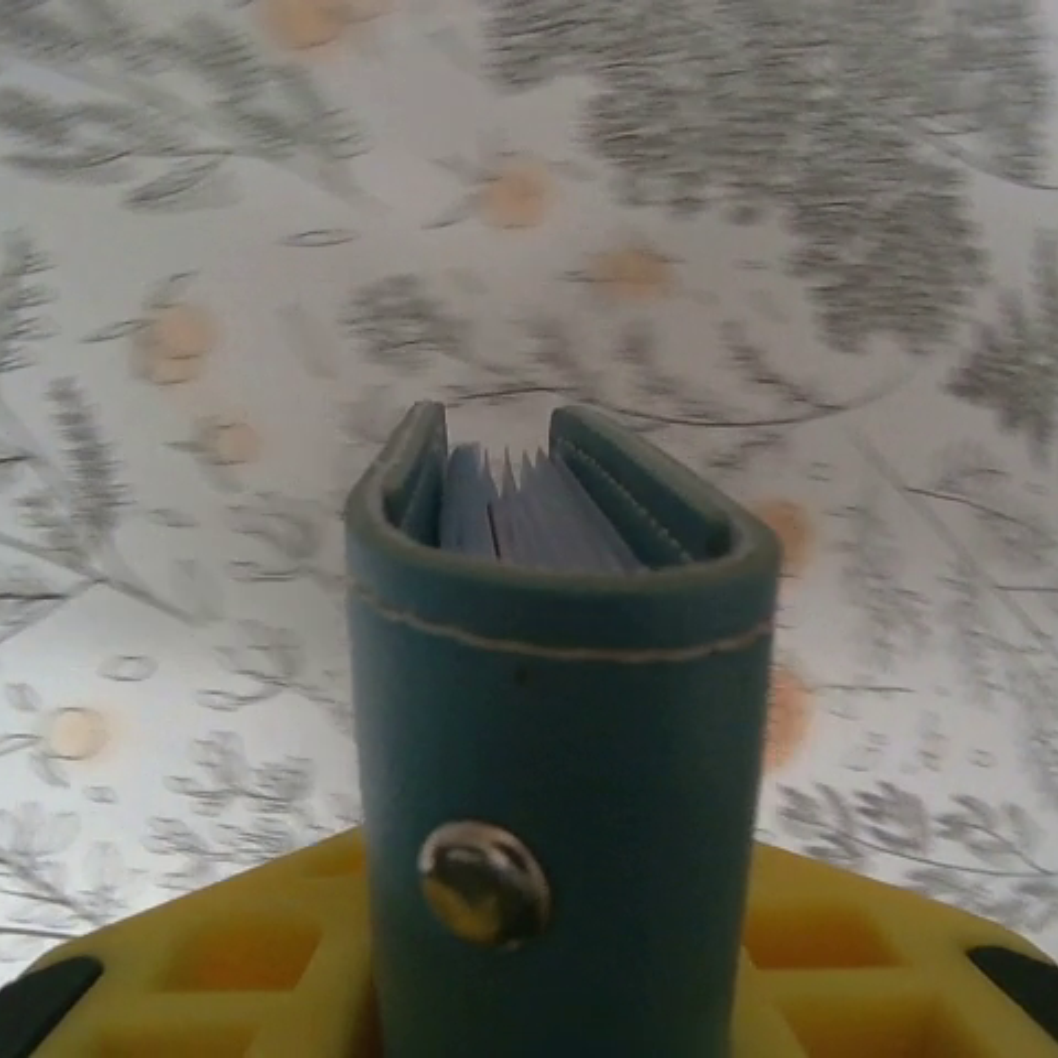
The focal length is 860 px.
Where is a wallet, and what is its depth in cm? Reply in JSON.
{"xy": [563, 721], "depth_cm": 4.6}
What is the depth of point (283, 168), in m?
0.150
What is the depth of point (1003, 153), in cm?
21.4
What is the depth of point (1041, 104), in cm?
21.8
